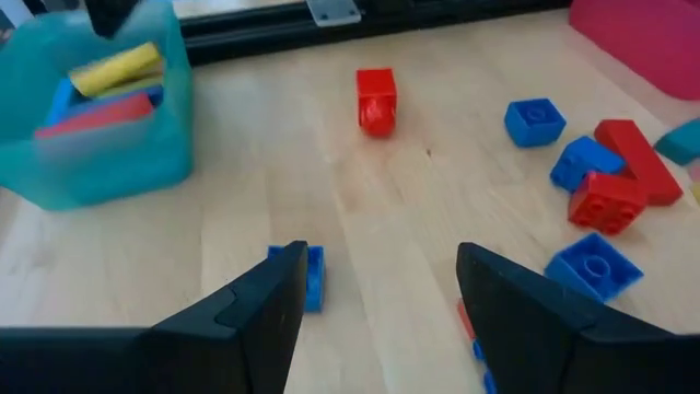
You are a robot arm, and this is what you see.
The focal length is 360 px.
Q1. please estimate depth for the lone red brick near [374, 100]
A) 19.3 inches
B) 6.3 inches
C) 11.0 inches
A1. C) 11.0 inches

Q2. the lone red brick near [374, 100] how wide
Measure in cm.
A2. 3.0 centimetres

